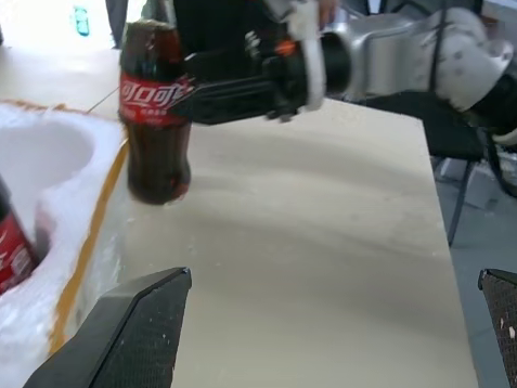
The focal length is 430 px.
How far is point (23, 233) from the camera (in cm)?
18.4
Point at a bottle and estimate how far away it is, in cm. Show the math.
Position in the image: (153, 80)
Edge pixels: (119, 96), (182, 96)
Span in the image = 182 − 119 = 63 px
Actual span ≈ 4.9 cm
Distance from the camera = focal length × actual span ÷ span in the image = 430 × 4.9 ÷ 63 = 33.4 cm
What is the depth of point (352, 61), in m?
0.330
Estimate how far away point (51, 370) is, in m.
0.061
